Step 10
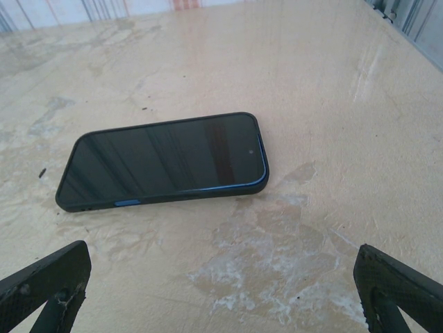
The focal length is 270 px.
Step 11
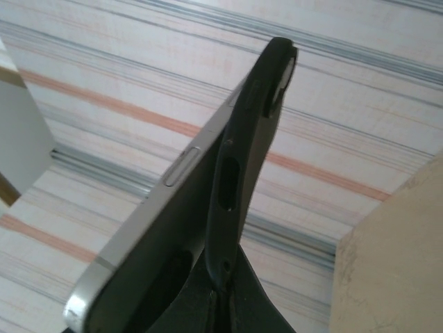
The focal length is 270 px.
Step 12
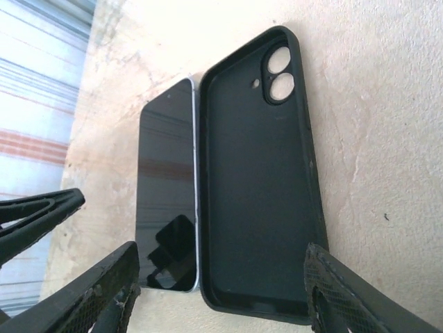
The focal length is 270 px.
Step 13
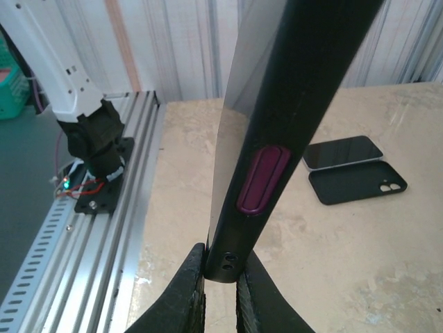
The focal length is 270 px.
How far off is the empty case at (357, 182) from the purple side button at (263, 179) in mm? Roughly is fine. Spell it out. four hundred sixty-nine millimetres
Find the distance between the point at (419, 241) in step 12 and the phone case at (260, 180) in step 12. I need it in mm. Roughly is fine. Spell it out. seventy-two millimetres
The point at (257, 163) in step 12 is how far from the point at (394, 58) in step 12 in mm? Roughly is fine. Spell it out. seventy-eight millimetres
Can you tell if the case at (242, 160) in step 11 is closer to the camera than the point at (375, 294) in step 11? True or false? true
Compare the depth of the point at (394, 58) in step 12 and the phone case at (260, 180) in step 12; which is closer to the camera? the point at (394, 58) in step 12
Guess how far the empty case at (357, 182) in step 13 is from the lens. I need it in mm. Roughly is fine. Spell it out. four hundred seventy-one millimetres
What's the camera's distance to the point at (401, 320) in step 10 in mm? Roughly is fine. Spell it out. seventy-eight millimetres
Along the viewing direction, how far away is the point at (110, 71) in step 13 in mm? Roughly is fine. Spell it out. seven hundred twenty-three millimetres
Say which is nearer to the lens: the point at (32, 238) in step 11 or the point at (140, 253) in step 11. the point at (140, 253) in step 11
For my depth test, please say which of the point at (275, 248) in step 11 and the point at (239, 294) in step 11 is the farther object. the point at (275, 248) in step 11
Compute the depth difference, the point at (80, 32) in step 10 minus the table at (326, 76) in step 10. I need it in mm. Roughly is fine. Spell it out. one hundred nine millimetres
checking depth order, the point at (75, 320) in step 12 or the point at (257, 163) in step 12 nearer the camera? the point at (75, 320) in step 12
